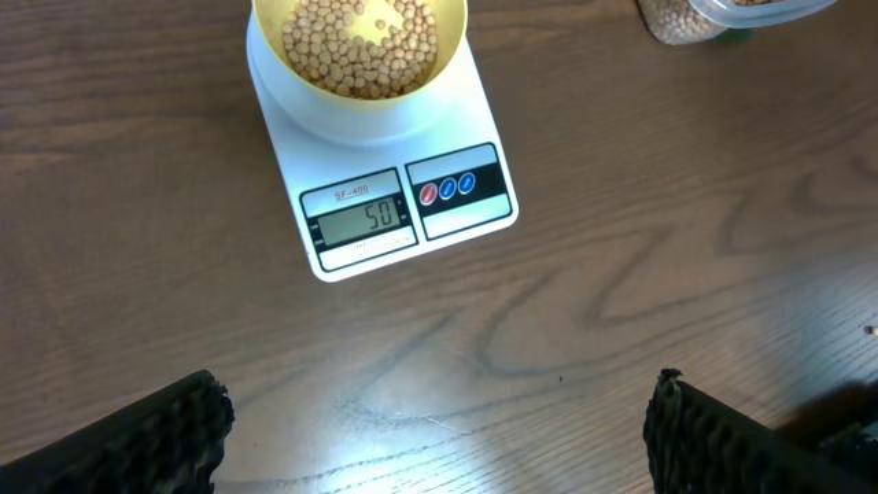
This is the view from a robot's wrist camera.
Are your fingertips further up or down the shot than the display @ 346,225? down
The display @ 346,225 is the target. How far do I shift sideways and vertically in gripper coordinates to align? 6.4 cm left, then 4.6 cm down
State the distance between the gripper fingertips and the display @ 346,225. 21.8 cm
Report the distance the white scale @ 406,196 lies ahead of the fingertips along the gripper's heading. 22.1 cm
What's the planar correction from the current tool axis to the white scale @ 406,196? 2.4 cm left, then 3.2 cm down
